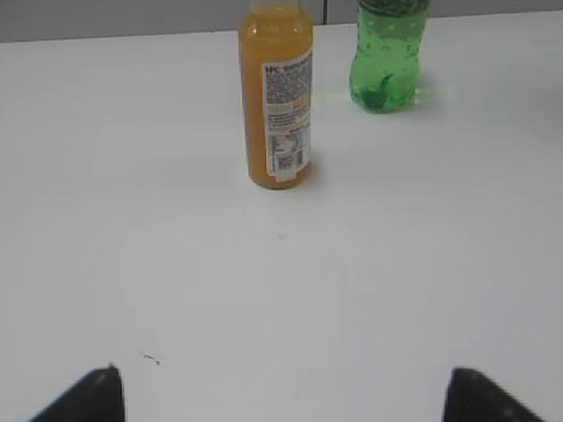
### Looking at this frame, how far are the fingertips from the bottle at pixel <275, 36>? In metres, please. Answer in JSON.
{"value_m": 0.338}

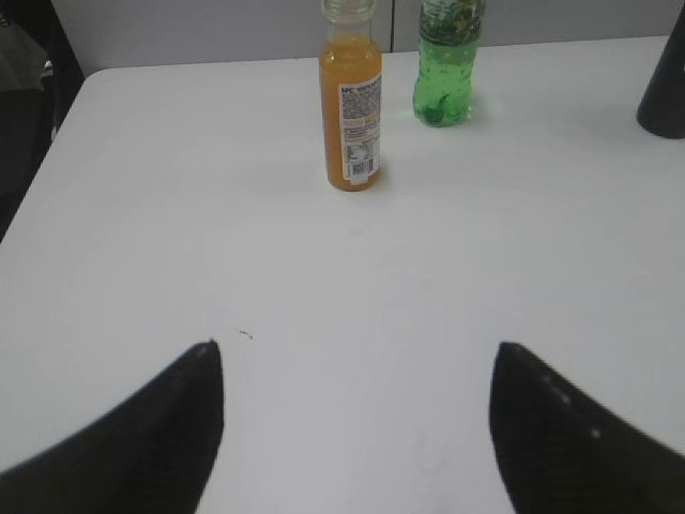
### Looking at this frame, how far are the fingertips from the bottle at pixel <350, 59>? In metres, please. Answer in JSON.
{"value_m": 0.340}

